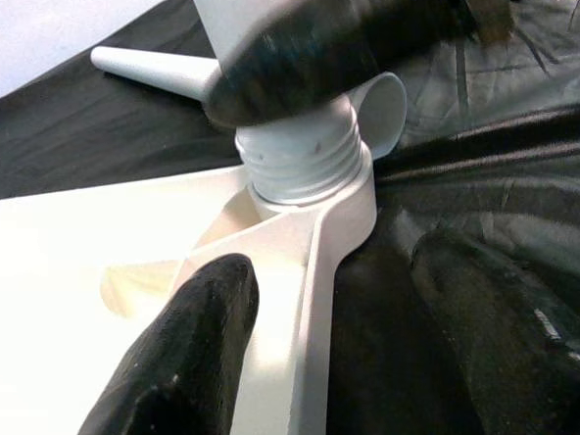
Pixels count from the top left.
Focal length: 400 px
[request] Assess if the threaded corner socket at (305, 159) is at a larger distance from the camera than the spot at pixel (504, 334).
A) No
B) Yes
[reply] B
